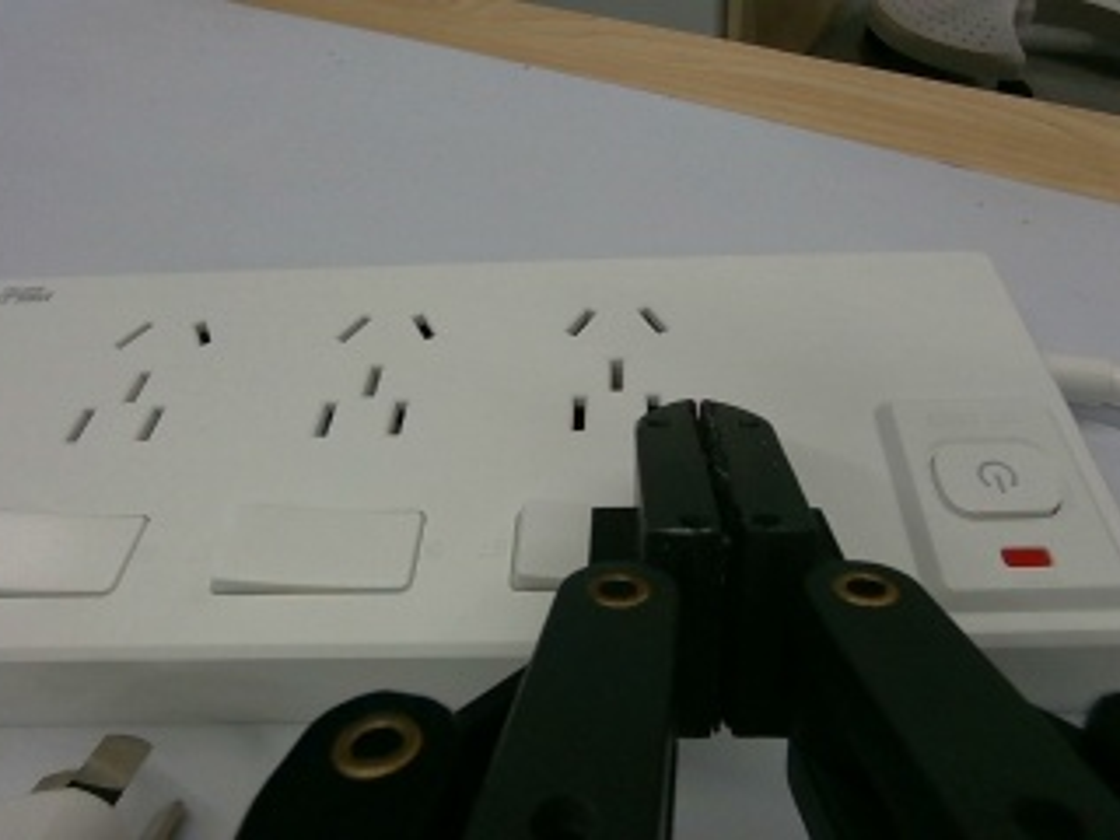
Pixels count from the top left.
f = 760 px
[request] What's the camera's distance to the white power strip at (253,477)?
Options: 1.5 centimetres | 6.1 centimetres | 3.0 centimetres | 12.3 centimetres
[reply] 12.3 centimetres
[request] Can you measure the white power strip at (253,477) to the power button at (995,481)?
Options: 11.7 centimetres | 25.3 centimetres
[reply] 11.7 centimetres
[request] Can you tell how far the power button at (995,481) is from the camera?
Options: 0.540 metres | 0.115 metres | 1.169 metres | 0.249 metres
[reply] 0.115 metres
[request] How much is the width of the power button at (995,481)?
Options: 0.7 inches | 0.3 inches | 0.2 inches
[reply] 0.7 inches
